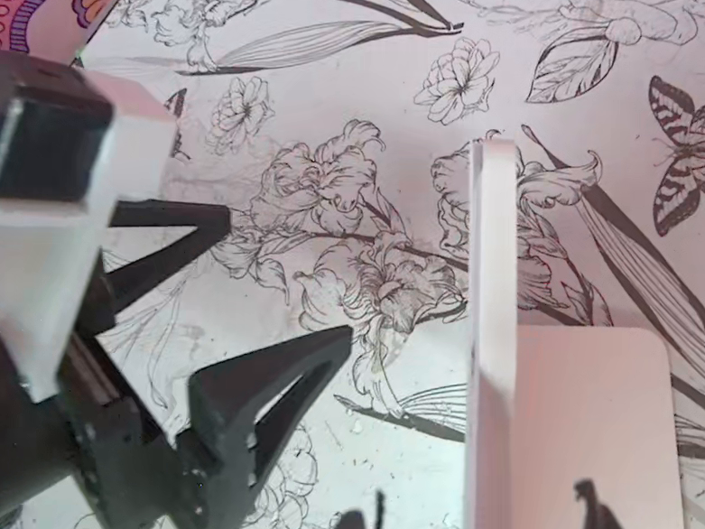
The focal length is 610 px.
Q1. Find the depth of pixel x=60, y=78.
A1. 19 cm

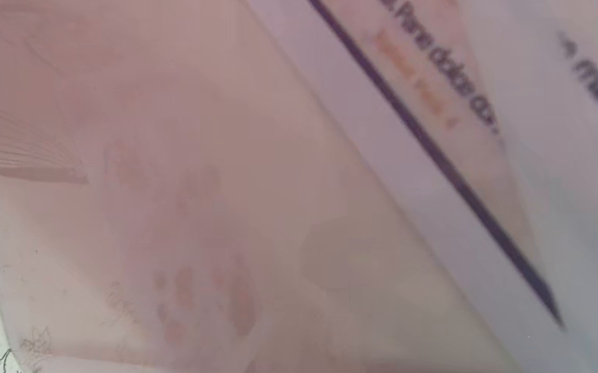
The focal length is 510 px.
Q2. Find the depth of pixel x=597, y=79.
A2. 7 cm

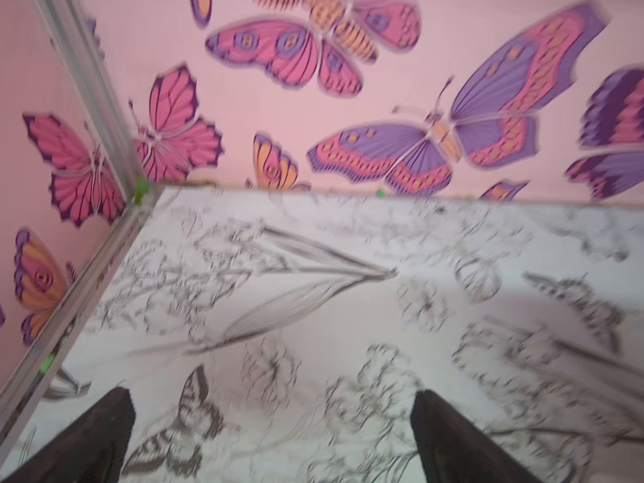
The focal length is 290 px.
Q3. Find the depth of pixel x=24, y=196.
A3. 27 cm

